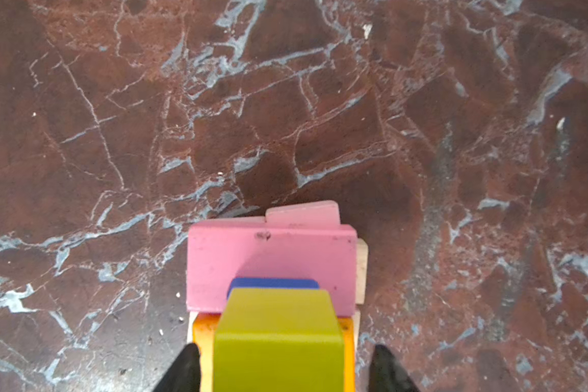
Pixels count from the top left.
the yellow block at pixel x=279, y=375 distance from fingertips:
0.019 meters
